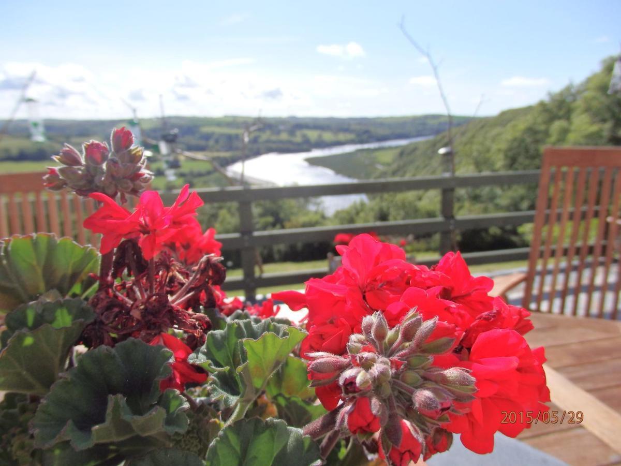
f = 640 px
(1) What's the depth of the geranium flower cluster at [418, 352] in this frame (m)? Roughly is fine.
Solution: It's about 0.21 m away.
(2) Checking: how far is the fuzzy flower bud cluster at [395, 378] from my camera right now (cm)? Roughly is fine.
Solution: 21 cm from the camera.
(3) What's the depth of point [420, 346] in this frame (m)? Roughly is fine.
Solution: I'd estimate 0.21 m.
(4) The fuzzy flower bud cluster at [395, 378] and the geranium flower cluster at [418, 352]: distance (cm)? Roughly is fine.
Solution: It's about 1 cm.
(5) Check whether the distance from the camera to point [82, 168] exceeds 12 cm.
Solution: Yes
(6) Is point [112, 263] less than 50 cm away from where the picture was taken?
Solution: Yes
